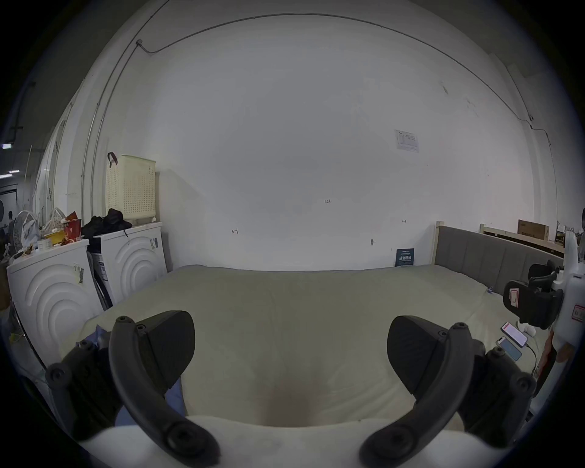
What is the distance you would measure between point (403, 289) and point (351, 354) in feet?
1.78

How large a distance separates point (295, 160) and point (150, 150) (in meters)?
1.31

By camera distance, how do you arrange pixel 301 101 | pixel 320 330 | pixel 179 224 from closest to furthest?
pixel 320 330 → pixel 301 101 → pixel 179 224

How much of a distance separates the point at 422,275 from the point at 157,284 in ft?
5.40

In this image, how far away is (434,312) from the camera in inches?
20.53

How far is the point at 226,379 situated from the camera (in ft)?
1.04

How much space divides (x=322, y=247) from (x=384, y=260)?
50.2cm

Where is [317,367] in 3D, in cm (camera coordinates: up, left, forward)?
(-36.0, -6.7, 37.7)

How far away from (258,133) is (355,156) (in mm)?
689

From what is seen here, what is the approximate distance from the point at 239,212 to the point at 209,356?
92.6cm

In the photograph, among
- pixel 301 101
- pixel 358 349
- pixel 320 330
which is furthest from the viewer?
pixel 301 101

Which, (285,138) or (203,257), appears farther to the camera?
(203,257)

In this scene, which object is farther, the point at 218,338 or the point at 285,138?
the point at 285,138

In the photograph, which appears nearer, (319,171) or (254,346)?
(254,346)

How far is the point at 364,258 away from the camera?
3.865 feet

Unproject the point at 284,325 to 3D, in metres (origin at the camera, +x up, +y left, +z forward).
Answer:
(-0.328, 0.032, 0.568)

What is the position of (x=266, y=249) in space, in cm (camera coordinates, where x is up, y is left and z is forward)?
(-10.6, 18.2, 118.5)

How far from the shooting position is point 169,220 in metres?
1.17

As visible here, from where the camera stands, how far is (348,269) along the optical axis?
1192 mm

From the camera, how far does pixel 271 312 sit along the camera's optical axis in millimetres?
651

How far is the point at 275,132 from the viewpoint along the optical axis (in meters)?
1.05

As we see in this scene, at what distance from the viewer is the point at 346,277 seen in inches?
38.98

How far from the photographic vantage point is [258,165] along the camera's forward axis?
1097mm
